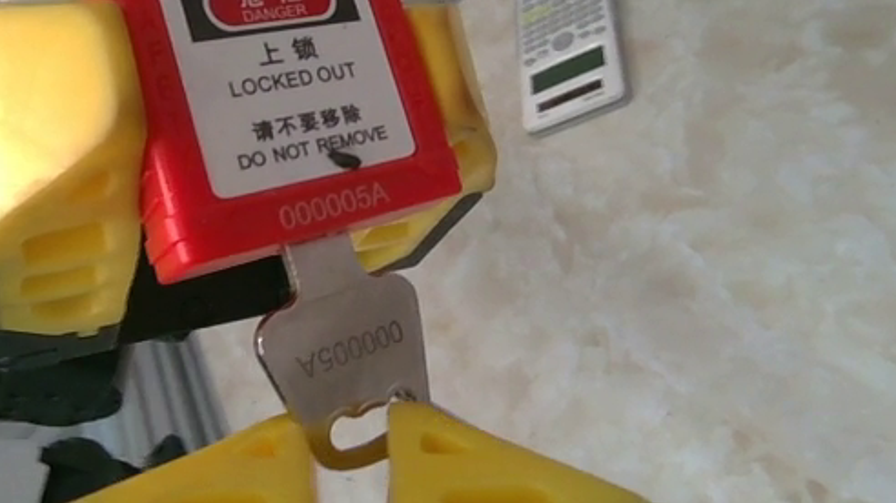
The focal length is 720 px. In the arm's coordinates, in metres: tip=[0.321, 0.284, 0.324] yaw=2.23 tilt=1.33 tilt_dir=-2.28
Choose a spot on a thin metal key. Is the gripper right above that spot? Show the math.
Thin metal key: pixel (339, 354)
Where the gripper would land: (351, 446)
Gap right in the image ≈ 0.005 m
Gap up in the image ≈ 0.008 m
Image right, in the arm's axes = (cos(yaw), sin(yaw)) = (cos(2.23), sin(2.23)) = (-0.612, 0.790)
Image up, in the arm's axes = (-sin(yaw), cos(yaw)) = (-0.790, -0.612)
Move = gap right × image right + gap up × image up = 0.005 × (-0.612, 0.790) + 0.008 × (-0.790, -0.612) = (-0.009, -0.001) m
Goal = tip + move = (0.321, 0.284) + (-0.009, -0.001) = (0.312, 0.283) m
Length of the move = √((-0.009)² + (-0.001)²) = 0.009 m
Lined up (within 0.02 m)? 0.009 < 0.02, so yes
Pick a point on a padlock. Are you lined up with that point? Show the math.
Padlock: pixel (295, 123)
Where the gripper would land: (351, 446)
Gap right in the image ≈ 0.017 m (measured parallel to the ground, though from here the point appears left of the landing spot)
Gap up in the image ≈ 0.024 m
Image right, in the arm's axes = (cos(yaw), sin(yaw)) = (cos(2.23), sin(2.23)) = (-0.612, 0.790)
Image up, in the arm's axes = (-sin(yaw), cos(yaw)) = (-0.790, -0.612)
Move = gap right × image right + gap up × image up = 0.017 × (-0.612, 0.790) + 0.024 × (-0.790, -0.612) = (-0.029, -0.001) m
Goal = tip + move = (0.321, 0.284) + (-0.029, -0.001) = (0.292, 0.283) m
Length of the move = √((-0.029)² + (-0.001)²) = 0.029 m
Lined up (within 0.02 m)? 0.029 ≥ 0.02, so no
